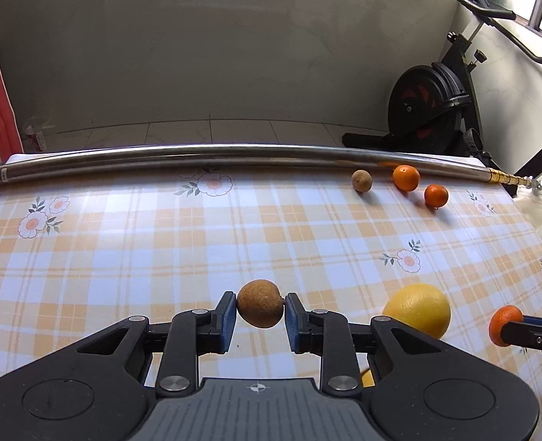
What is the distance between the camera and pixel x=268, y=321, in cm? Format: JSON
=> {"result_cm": 13.9}
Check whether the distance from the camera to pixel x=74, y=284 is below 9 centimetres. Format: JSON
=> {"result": false}
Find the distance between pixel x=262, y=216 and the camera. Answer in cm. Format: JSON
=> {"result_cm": 29.2}
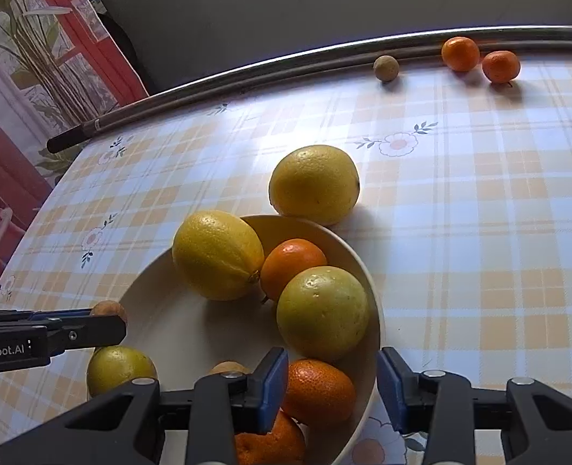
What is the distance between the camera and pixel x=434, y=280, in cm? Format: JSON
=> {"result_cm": 22.1}
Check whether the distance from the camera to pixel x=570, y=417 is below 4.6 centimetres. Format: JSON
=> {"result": false}
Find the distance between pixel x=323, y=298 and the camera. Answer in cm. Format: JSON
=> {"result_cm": 18.8}
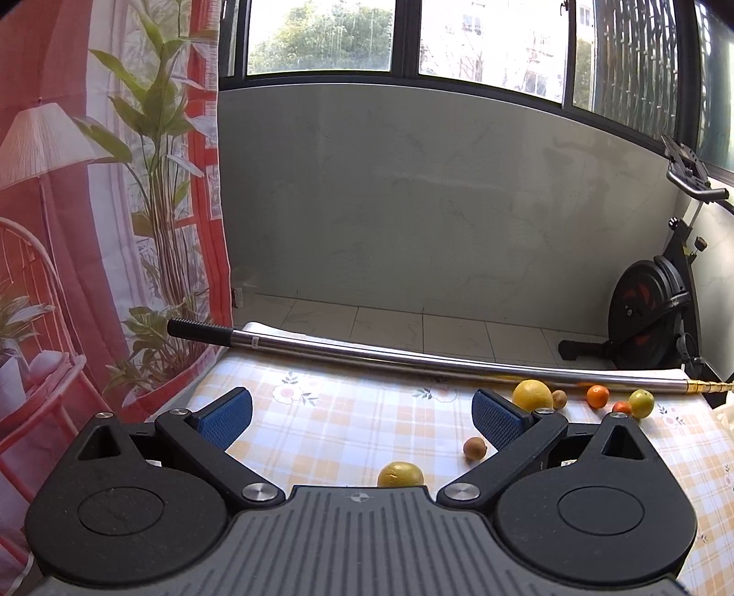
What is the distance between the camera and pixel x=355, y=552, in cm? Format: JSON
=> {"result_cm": 4.5}
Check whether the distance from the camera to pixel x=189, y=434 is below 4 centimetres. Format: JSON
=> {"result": false}
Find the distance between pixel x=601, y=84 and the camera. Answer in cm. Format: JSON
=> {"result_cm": 104.2}
